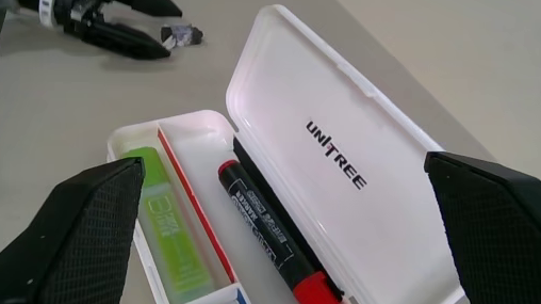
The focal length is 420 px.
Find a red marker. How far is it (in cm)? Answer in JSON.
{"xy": [307, 283], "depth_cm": 21.4}
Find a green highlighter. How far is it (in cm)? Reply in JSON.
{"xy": [186, 280], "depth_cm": 21.1}
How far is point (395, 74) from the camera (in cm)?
41.0
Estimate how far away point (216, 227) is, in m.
0.250
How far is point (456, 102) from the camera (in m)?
0.381
